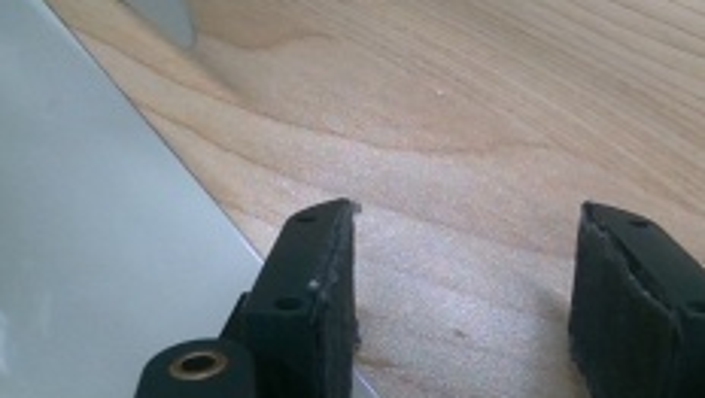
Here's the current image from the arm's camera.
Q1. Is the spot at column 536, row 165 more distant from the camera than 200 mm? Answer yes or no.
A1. no

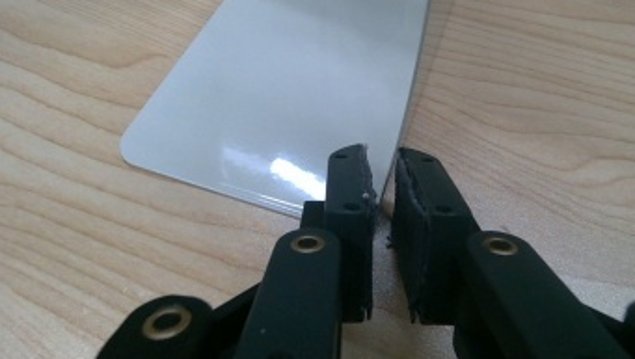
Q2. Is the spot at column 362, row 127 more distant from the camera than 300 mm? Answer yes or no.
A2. no

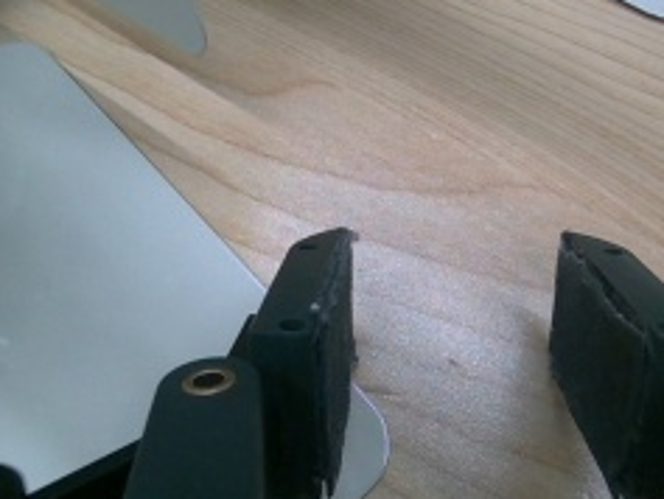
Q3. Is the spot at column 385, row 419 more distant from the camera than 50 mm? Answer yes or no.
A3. yes

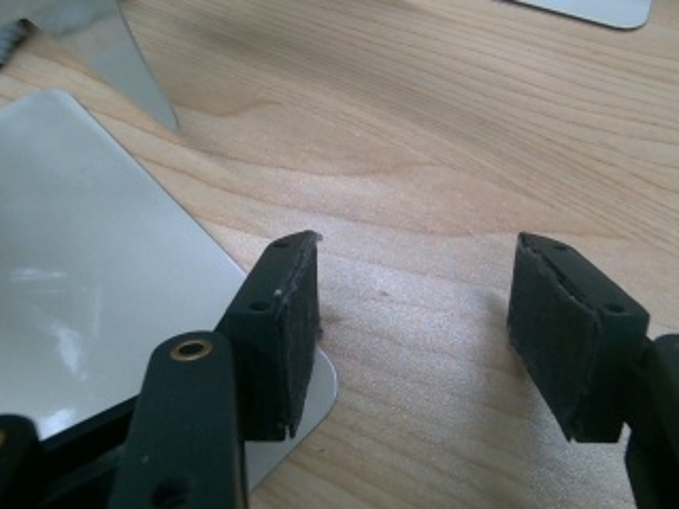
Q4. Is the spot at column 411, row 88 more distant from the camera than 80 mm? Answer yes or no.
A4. yes

